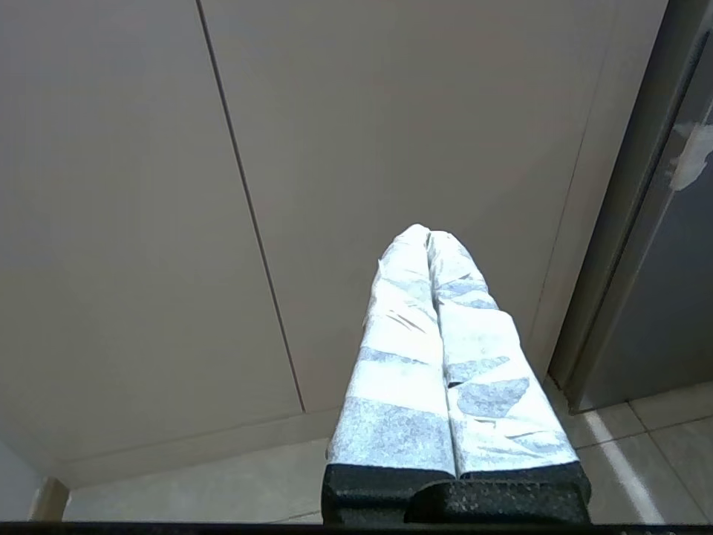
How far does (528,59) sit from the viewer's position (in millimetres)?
507

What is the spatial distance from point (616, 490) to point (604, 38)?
796 mm

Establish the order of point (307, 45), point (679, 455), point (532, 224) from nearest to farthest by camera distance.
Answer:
point (307, 45)
point (532, 224)
point (679, 455)

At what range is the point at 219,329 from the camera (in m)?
0.699

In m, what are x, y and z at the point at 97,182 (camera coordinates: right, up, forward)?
(-0.269, 0.089, 0.521)

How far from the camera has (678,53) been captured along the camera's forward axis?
53.0cm

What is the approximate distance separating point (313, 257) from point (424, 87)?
0.825ft

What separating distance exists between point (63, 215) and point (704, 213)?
2.542 feet

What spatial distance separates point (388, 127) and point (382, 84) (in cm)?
4.8

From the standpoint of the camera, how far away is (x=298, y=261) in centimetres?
63.5

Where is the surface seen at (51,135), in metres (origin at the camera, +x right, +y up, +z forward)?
(-0.293, 0.127, 0.484)

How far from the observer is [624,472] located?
0.900m

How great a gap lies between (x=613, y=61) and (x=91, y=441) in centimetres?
96.0

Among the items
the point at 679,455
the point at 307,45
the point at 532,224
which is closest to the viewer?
the point at 307,45

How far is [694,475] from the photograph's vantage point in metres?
0.884

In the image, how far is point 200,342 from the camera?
2.333 feet

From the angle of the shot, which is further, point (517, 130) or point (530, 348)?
point (530, 348)

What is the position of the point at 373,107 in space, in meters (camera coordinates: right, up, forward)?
(0.019, 0.169, 0.512)

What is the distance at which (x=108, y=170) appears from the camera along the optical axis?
0.514 m

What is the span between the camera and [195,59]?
45.5 cm

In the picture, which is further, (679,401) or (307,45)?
(679,401)

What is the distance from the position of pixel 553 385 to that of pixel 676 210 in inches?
20.25

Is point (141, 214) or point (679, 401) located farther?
point (679, 401)
